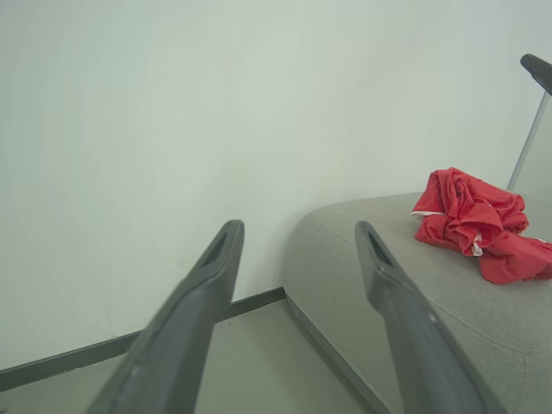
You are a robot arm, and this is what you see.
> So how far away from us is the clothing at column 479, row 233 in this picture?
Close to 446 millimetres.
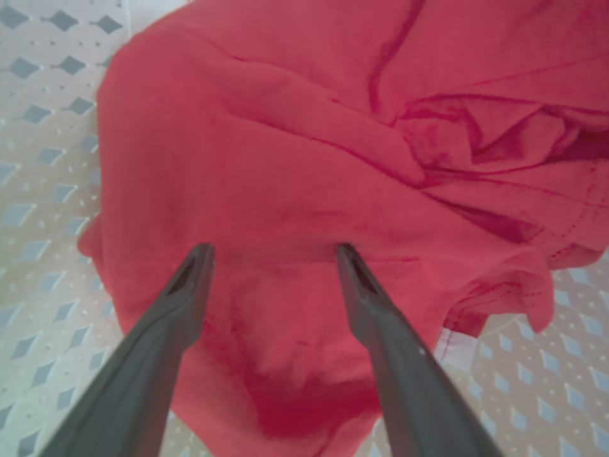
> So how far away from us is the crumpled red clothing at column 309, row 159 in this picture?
Close to 118 millimetres.
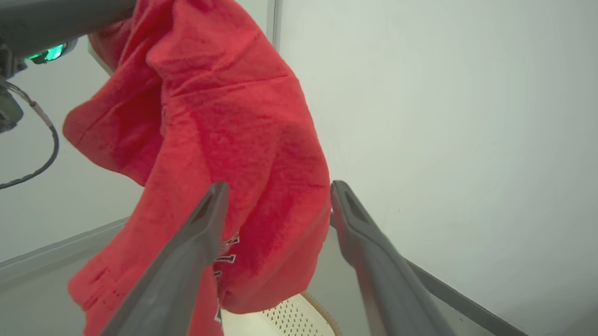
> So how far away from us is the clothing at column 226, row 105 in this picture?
Close to 122 millimetres.
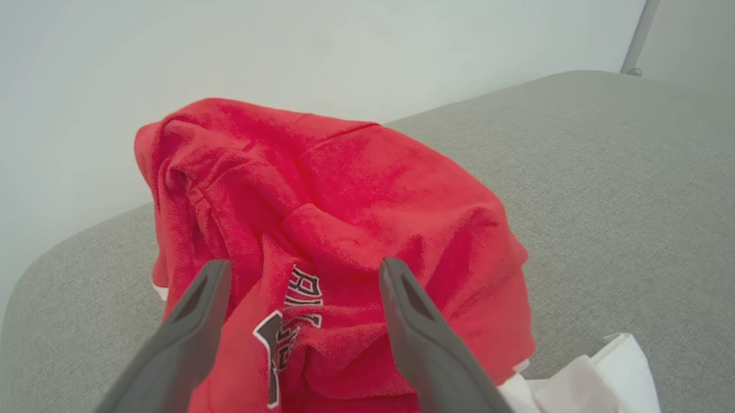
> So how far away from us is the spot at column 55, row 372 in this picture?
Close to 177 millimetres.
